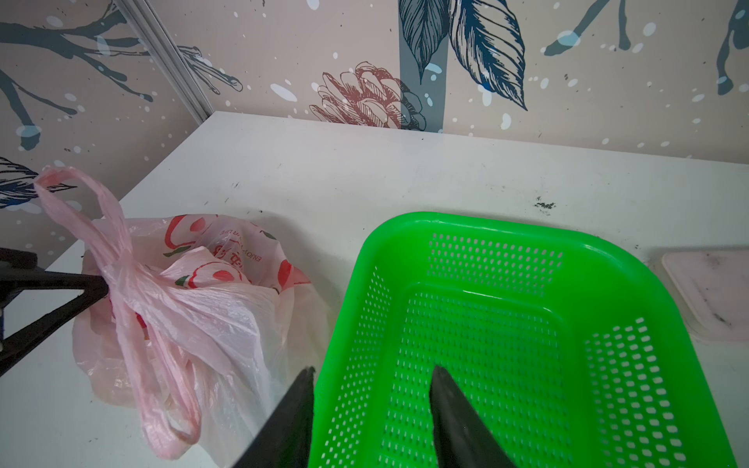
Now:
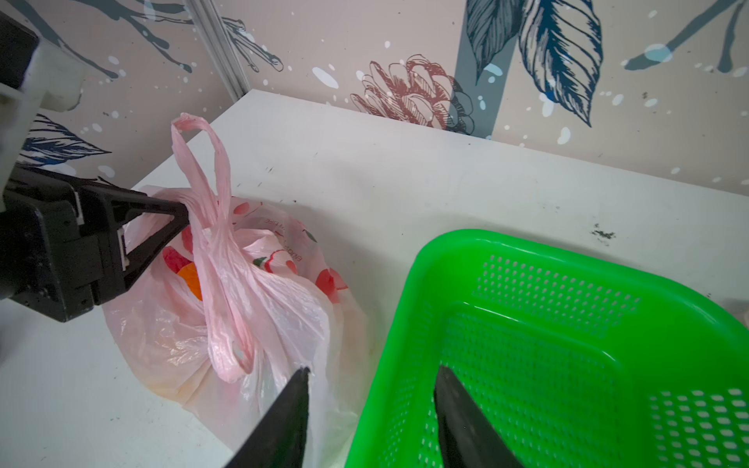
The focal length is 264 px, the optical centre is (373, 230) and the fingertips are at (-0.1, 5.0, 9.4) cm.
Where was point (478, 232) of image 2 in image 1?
[420, 214]
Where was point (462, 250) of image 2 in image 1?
[406, 232]
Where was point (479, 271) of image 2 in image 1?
[428, 250]
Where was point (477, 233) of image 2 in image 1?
[420, 215]
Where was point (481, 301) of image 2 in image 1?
[435, 279]
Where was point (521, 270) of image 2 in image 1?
[462, 243]
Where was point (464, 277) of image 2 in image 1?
[416, 258]
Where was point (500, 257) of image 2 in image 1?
[442, 235]
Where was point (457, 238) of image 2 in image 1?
[400, 222]
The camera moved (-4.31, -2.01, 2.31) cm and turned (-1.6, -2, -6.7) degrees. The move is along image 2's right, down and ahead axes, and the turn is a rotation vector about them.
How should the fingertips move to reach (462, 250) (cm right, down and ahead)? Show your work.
Same point in image 1: (406, 232)
Lens distortion: small
Corrected for the turn = (406, 232) rotated by (1.6, 2, 6.7) degrees = (415, 229)
Disparity in x = 415 − 462 = -47 px
Pixels from centre = 415 − 373 = 42 px
Depth = (focal length × move right − pixels from centre × move ahead) ÷ disparity = (264 × (-4.31) − 42 × 2.31) ÷ (-47) = (-1137.84 − 97.02) ÷ (-47) = -1234.86 ÷ (-47) = 26.3 cm
Right of the camera = (x − centre x) × depth ÷ focal length = (462 − 373) × 26.3 ÷ 264 = 8.9 cm
Down from the camera = (y − centre y) × depth ÷ focal length = (250 − 230) × 26.3 ÷ 264 = 2.0 cm
From the fingertips = (right, down, depth) − fingertips = (8.9, 2.0, 26.3) − (-0.1, 5.0, 9.4) = (9.0, -3.0, 16.9) cm
Between the fingers? no
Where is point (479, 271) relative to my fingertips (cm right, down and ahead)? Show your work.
Same point in image 1: (428, 250)
Lens distortion: small
Corrected for the turn = (428, 250) rotated by (1.6, 2, 6.7) degrees = (435, 250)
Disparity in x = 435 − 479 = -44 px
Pixels from centre = 435 − 373 = 62 px
Depth = (focal length × move right − pixels from centre × move ahead) ÷ disparity = (264 × (-4.31) − 62 × 2.31) ÷ (-44) = (-1137.84 − 143.22) ÷ (-44) = -1281.06 ÷ (-44) = 29.1 cm
Right of the camera ≈ 11.7 cm
Down from the camera ≈ 4.3 cm
From the fingertips = (right, down, depth) − fingertips = (11.7, 4.3, 29.1) − (-0.1, 5.0, 9.4) = (11.8, -0.7, 19.7) cm
Between the fingers? no
